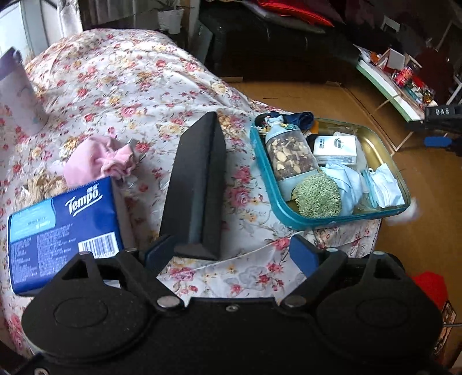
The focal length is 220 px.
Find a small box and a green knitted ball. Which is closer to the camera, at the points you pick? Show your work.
Small box: pixel (329, 147), depth ≈ 31.6 cm
Green knitted ball: pixel (316, 196), depth ≈ 24.0 cm
Depths: 24.0 < 31.6
Answer: green knitted ball
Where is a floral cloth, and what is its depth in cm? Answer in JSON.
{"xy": [124, 85], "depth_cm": 35.3}
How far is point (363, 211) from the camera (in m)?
0.297
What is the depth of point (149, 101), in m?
0.336
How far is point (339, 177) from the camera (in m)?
0.275
